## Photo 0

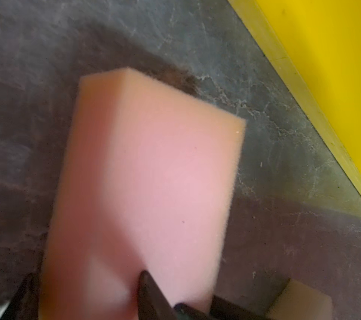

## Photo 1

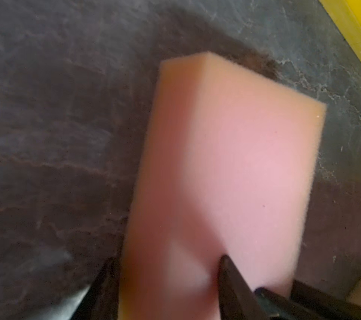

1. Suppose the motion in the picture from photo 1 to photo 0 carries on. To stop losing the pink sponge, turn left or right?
left
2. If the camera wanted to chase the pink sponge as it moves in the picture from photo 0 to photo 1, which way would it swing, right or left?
right
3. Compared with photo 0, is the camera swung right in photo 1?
no
